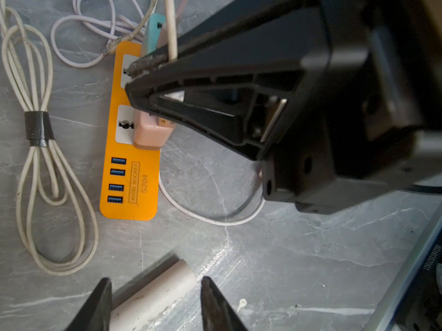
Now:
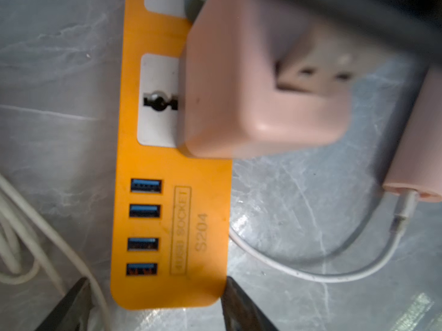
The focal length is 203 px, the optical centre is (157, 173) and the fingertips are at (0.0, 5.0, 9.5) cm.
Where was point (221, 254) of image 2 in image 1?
[154, 194]
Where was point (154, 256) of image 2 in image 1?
[121, 193]
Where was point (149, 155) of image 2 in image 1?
[121, 147]
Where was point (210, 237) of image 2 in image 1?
[149, 186]
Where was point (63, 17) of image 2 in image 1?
[87, 79]
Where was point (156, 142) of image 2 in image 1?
[124, 142]
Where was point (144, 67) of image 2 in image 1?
[119, 110]
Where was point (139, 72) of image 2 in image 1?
[117, 111]
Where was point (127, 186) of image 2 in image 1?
[109, 160]
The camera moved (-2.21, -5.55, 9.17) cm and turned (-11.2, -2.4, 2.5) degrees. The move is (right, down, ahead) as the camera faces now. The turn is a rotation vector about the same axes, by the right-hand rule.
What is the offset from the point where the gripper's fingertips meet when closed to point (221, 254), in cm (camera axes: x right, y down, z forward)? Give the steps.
In image 1: (154, 194)
Lens distortion: small
With the camera's turn undone = (154, 194) rotated by (11.2, 2.4, -2.5) degrees = (163, 154)
Parallax in y = 154 − 254 = -100 px
Pixels from centre = 154 − 173 = -19 px
Depth = (focal length × move down − pixels from centre × move ahead) ÷ parallax = (203 × (-5.55) − (-19) × 9.17) ÷ (-100) = (-1126.65 − (-174.23)) ÷ (-100) = -952.42 ÷ (-100) = 9.5 cm
Right of the camera ≈ 3.0 cm
Down from the camera ≈ 3.6 cm
From the fingertips = (right, down, depth) − fingertips = (3.0, 3.6, 9.5) − (0.0, 5.0, 9.5) = (3.0, -1.4, 0.0) cm
Between the fingers? maybe
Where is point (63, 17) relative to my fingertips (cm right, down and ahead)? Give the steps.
In image 1: (87, 79)
Lens distortion: small, but non-square pixels can throw off triangulation
Depth by eye ≈ 10.4 cm
Right of the camera ≈ -4.8 cm
Down from the camera ≈ -7.5 cm
From the fingertips = (right, down, depth) − fingertips = (-4.8, -7.5, 10.4) − (0.0, 5.0, 9.5) = (-4.8, -12.5, 0.9) cm
Between the fingers? no
